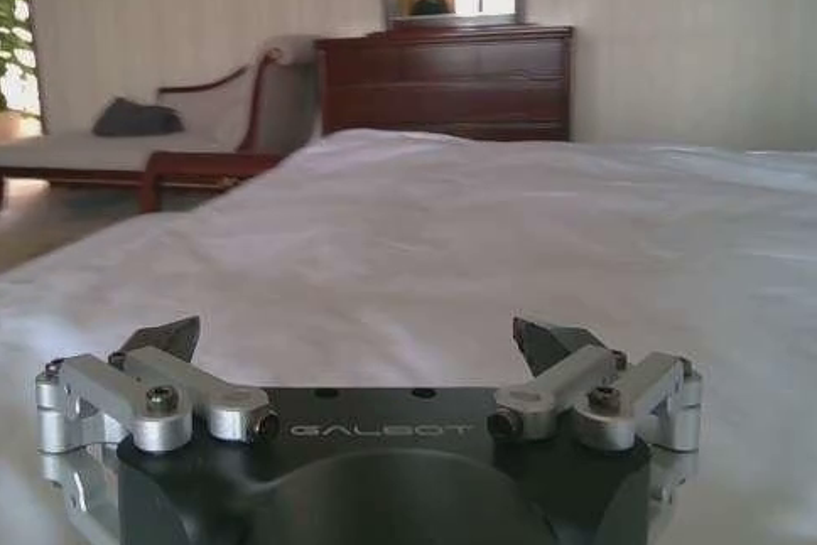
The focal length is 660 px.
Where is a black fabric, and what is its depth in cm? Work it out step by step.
Pixel: (125, 118)
Edge pixels: (98, 117), (178, 117)
Size in the image = 178 - 98 = 80 px
True size ≈ 44.5 cm
Depth = focal length × true size / size in the image = 660 × 44.5 / 80 = 367.1 cm
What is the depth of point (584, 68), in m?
3.187
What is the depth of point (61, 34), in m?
4.141
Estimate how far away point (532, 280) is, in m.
0.627
